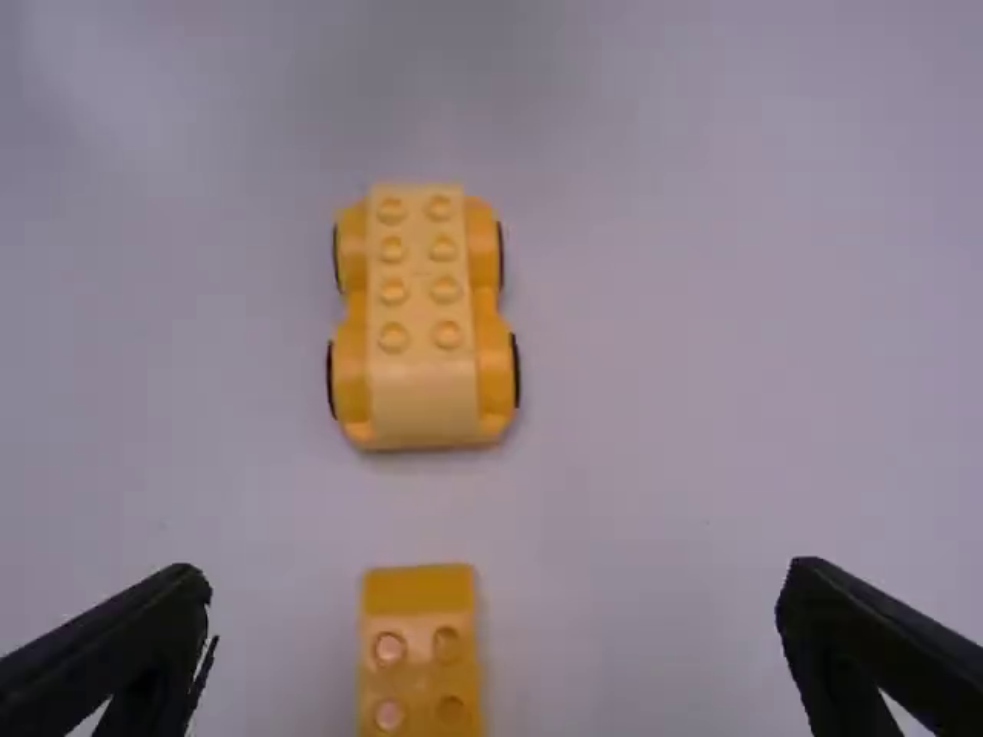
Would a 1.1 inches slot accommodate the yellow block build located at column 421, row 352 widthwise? no
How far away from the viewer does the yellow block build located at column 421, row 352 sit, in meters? It's 0.180 meters away.
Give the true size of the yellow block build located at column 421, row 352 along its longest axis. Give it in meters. 0.089 meters or so.
